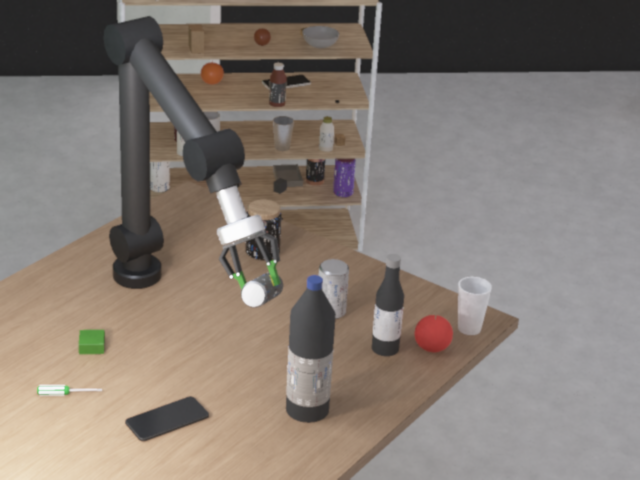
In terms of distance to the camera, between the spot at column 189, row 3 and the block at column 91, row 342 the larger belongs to the spot at column 189, row 3.
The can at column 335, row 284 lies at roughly 2.93m from the camera.
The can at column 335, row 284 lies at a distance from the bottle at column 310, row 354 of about 0.38m.
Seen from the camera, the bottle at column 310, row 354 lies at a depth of 2.58m.
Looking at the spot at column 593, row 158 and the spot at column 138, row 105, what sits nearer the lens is the spot at column 138, row 105.
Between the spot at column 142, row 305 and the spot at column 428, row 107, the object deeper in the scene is the spot at column 428, row 107.
